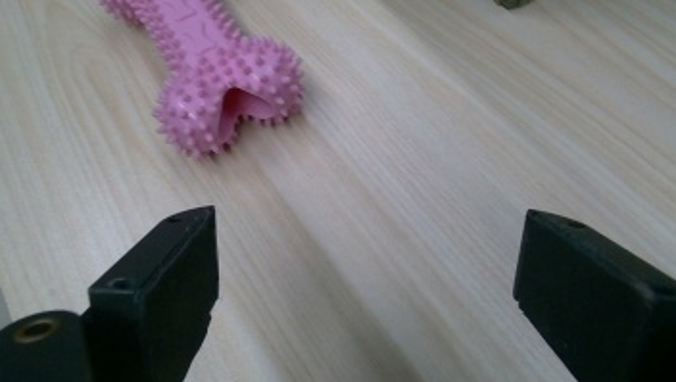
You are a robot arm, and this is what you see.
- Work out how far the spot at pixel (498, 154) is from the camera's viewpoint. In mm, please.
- 162 mm, roughly.
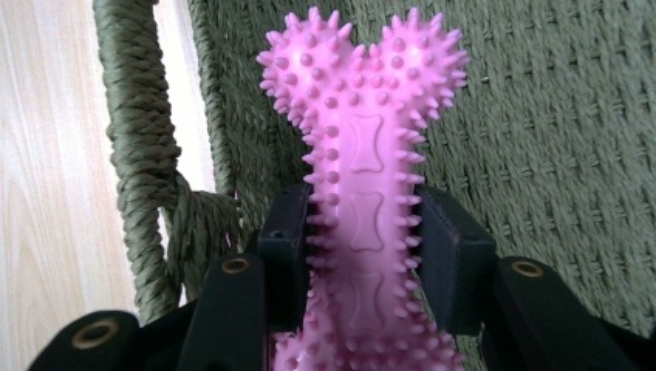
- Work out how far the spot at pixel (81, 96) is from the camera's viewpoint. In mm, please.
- 213 mm, roughly.
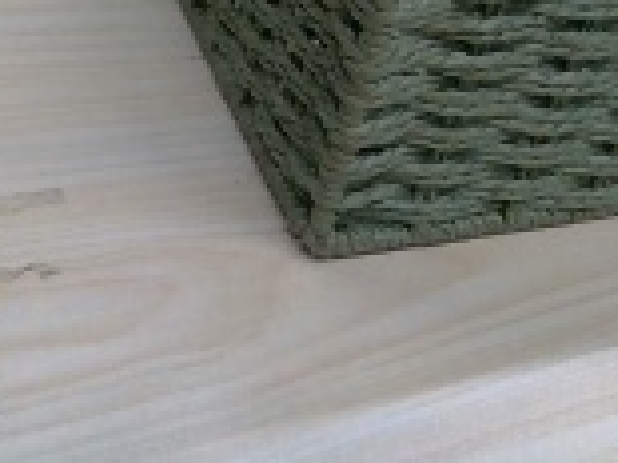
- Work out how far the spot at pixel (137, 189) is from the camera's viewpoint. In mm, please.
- 245 mm, roughly.
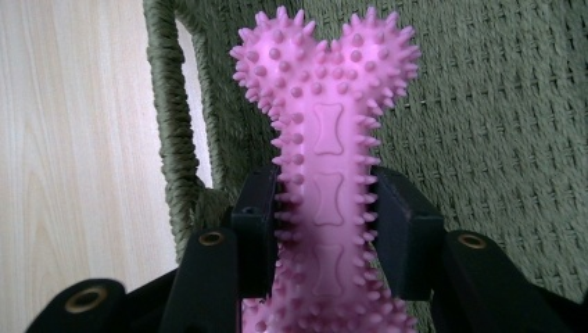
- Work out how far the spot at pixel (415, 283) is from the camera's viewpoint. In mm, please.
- 69 mm, roughly.
